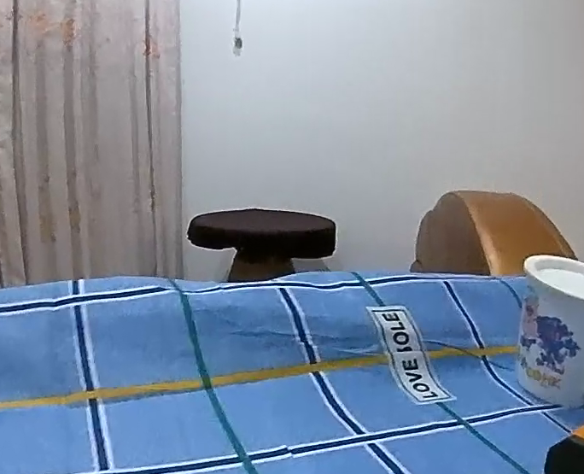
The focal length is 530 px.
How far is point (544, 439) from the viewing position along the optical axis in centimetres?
30.6

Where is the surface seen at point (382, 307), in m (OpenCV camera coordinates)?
(0.072, 0.054, 0.410)

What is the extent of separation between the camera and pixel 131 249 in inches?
86.41

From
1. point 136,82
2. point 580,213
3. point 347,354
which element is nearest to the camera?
point 347,354

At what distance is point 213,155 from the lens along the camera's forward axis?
2.646m

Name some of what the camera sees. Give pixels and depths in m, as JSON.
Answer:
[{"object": "white wall", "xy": [522, 85], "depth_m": 2.362}, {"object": "round dark stool", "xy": [262, 231], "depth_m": 2.075}]

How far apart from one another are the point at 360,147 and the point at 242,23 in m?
0.858

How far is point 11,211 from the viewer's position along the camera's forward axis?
4.537 ft

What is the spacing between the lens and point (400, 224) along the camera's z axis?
2.599 m

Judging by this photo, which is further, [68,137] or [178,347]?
[68,137]

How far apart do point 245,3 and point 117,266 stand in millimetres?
1468

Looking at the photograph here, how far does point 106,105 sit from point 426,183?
4.951 ft

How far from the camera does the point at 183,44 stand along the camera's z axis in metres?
2.549

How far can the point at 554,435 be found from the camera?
313mm

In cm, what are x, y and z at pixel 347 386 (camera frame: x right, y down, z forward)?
(4.0, 10.3, 35.6)

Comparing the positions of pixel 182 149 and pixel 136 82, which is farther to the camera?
pixel 182 149

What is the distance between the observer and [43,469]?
24.1cm

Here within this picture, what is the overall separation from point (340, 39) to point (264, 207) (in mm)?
947
